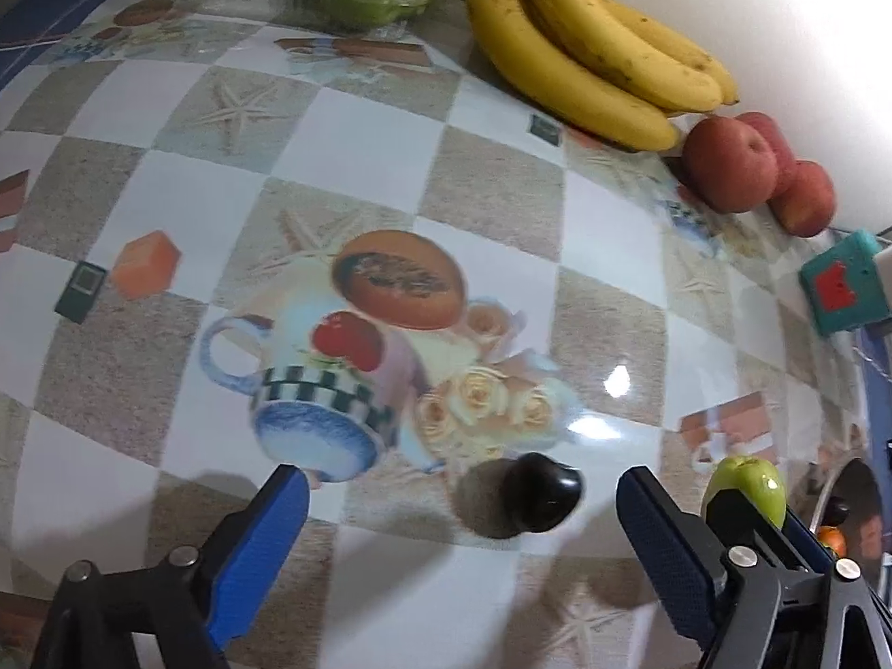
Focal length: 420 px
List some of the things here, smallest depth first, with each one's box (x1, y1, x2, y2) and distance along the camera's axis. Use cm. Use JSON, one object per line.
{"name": "green fruit", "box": [701, 455, 787, 528], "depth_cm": 12.2}
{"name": "dark round fruit", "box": [501, 453, 583, 532], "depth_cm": 13.3}
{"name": "red apple", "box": [310, 312, 354, 358], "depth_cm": 14.6}
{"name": "red apple", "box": [346, 318, 384, 372], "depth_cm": 14.8}
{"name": "red apple", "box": [682, 116, 778, 212], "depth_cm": 22.0}
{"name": "red apple", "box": [737, 112, 796, 197], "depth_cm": 24.9}

